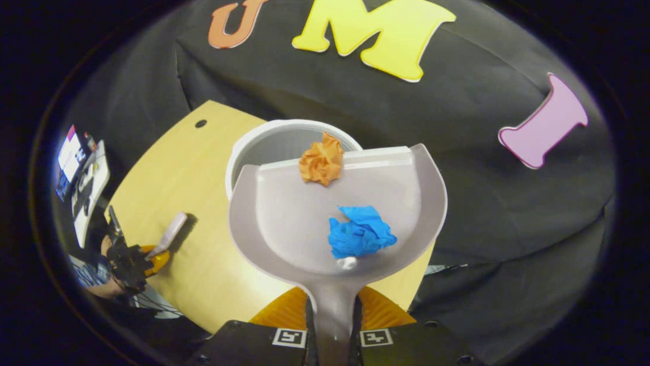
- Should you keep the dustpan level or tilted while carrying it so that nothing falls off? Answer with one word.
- Level
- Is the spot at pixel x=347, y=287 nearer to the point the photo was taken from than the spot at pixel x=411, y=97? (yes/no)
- yes
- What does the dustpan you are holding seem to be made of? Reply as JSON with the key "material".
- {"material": "plastic"}
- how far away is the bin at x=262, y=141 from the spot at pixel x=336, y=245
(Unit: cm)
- 24.0 cm
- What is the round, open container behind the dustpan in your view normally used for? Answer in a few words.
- Holding rubbish
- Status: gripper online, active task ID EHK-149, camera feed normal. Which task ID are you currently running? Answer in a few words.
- Task EHK-149
